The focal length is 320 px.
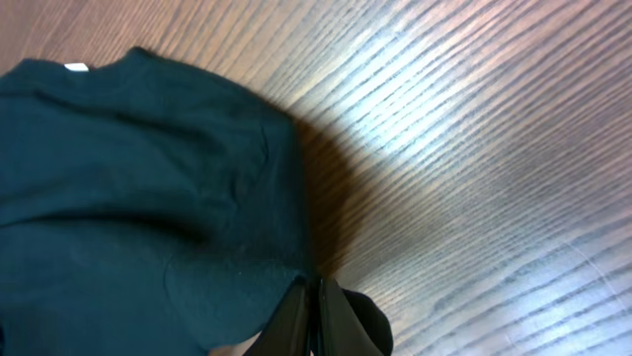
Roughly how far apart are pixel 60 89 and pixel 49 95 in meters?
0.02

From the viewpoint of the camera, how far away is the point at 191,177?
0.26 meters

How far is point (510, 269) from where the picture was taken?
18.6cm

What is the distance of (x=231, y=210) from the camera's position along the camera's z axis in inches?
9.91

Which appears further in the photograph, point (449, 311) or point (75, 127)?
point (75, 127)

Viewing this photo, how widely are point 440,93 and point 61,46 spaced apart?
0.35 m

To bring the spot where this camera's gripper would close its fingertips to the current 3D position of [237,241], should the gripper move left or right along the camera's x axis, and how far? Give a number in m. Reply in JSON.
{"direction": "left", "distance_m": 0.058}

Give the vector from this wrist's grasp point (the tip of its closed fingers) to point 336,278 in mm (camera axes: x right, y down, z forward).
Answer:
(17, 38, 135)

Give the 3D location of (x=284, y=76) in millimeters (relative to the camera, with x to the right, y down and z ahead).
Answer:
(-20, -69, 222)

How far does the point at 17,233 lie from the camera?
32.6cm

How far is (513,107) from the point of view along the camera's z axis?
0.17 metres

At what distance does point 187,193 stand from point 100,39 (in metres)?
0.17

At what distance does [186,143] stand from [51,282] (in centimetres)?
22.9

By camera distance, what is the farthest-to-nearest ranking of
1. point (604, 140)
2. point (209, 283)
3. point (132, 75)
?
point (132, 75) > point (209, 283) > point (604, 140)

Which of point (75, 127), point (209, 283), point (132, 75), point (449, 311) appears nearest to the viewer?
point (449, 311)

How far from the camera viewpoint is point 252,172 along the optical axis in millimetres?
243

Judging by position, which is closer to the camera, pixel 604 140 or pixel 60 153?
pixel 604 140

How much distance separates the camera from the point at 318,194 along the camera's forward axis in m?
0.23

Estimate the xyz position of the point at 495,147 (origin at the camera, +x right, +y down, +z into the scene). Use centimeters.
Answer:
(10.2, -1.6, 17.9)

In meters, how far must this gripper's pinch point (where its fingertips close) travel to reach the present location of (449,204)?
0.13

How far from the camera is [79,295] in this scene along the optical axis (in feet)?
1.05

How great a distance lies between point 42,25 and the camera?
0.31 metres

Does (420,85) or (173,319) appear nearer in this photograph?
(420,85)

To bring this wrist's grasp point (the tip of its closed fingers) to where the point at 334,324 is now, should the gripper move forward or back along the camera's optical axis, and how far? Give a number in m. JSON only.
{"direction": "back", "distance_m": 0.031}

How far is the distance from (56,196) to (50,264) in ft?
0.24

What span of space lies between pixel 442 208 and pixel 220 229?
6.56 inches

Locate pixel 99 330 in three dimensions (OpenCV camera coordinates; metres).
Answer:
(-0.216, 0.155, 0.320)
